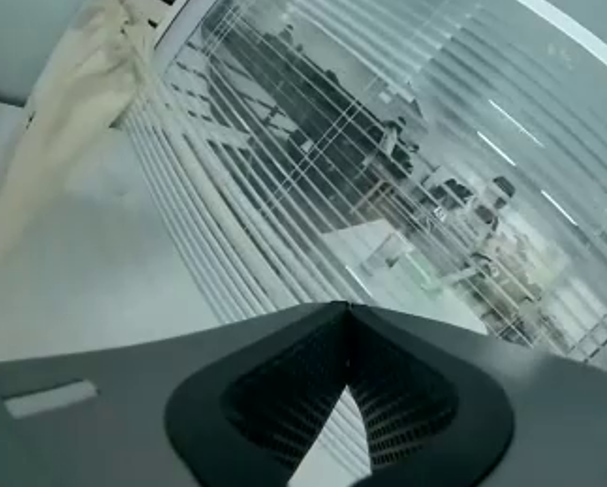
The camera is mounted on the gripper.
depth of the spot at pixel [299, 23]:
41.7 cm
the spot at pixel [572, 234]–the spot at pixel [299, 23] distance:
55.1 cm
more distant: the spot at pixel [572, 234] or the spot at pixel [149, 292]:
the spot at pixel [149, 292]
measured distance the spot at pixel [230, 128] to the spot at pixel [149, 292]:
32.6 cm
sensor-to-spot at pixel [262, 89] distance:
47.5 cm
